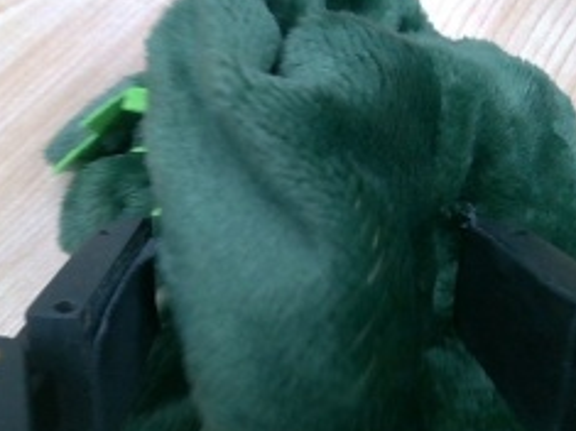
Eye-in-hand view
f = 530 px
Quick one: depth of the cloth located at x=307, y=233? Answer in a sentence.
The camera is separated from the cloth located at x=307, y=233 by 73 millimeters.
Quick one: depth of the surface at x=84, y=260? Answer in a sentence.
The camera is separated from the surface at x=84, y=260 by 82 millimeters.
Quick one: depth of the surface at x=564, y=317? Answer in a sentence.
The camera is separated from the surface at x=564, y=317 by 75 millimeters.
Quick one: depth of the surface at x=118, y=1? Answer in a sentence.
The camera is separated from the surface at x=118, y=1 by 193 millimeters.
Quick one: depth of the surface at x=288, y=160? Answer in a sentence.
The camera is separated from the surface at x=288, y=160 by 73 millimeters.
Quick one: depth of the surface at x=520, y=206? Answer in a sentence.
The camera is separated from the surface at x=520, y=206 by 109 millimeters.
